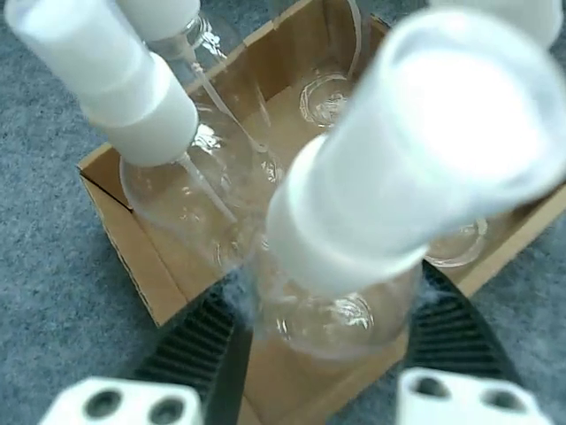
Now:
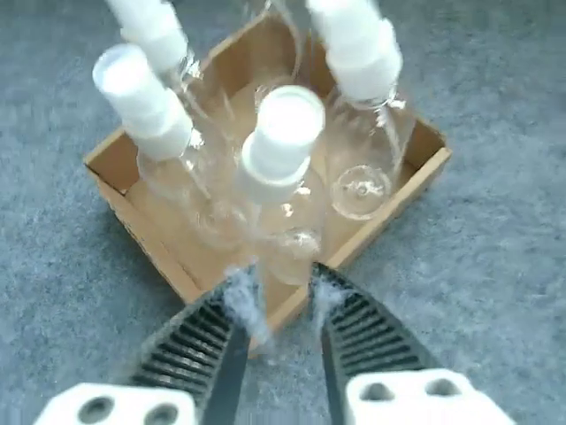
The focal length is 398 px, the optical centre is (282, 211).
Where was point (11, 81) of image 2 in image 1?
[24, 79]
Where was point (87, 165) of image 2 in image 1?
[81, 171]
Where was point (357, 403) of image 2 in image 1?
on the gripper
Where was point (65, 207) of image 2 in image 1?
[62, 224]
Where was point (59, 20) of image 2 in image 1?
hidden
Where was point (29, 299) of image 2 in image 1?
[4, 335]
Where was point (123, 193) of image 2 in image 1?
[130, 208]
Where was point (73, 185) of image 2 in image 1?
[74, 198]
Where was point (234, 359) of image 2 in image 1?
on the gripper
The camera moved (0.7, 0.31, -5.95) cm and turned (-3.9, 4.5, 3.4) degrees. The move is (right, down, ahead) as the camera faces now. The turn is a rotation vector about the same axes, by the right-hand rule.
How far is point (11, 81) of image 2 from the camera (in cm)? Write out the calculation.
Match in image 1: (24, 79)
Lens distortion: small
Corrected for the turn = (24, 79) rotated by (3.9, -4.5, -3.4) degrees = (-39, 57)
Disparity in x = -39 − 11 = -50 px
Pixels from centre = -39 − 282 = -321 px
Depth = (focal length × move right − pixels from centre × move ahead) ÷ disparity = (398 × 0.7 − (-321) × (-5.95)) ÷ (-50) = (278.6 − 1909.95) ÷ (-50) = -1631.35 ÷ (-50) = 32.6 cm
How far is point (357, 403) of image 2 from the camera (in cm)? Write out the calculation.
Match in image 1: it moves with the camera, so can't triangulate
Depth by eye ≈ 7.2 cm
